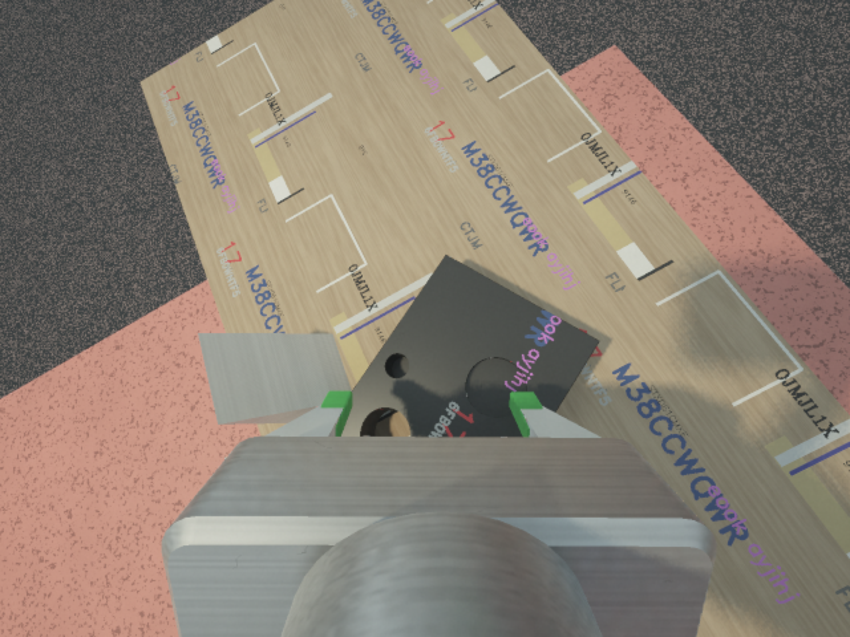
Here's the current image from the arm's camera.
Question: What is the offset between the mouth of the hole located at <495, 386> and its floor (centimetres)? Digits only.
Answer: 0.4

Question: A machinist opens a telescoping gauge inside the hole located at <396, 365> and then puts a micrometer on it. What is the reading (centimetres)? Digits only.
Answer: 1.3

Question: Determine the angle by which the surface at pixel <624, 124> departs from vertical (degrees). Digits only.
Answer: 90

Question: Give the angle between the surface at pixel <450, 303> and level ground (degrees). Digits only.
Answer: 0

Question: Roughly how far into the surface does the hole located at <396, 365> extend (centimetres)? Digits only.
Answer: 1.3

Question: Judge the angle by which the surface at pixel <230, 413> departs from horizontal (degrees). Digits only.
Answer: 64

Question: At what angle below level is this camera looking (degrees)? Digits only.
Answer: 72

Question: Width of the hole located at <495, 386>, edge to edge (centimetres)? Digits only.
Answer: 2.8

